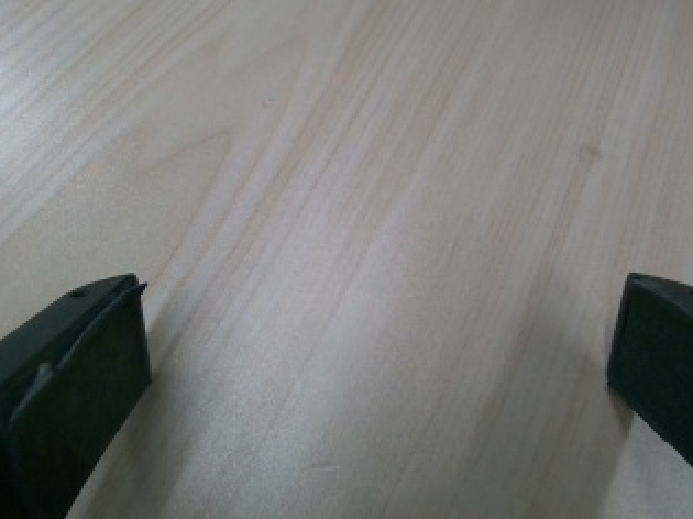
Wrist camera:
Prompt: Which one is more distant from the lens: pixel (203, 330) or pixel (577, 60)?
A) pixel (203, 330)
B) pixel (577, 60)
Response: B)

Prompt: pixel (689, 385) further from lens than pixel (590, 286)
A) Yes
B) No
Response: B)

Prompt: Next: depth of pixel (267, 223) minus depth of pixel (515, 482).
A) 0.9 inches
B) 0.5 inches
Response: A)

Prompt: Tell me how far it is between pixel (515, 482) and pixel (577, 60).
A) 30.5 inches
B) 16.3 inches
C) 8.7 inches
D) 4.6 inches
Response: D)

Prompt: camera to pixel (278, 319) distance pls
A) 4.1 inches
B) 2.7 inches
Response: A)

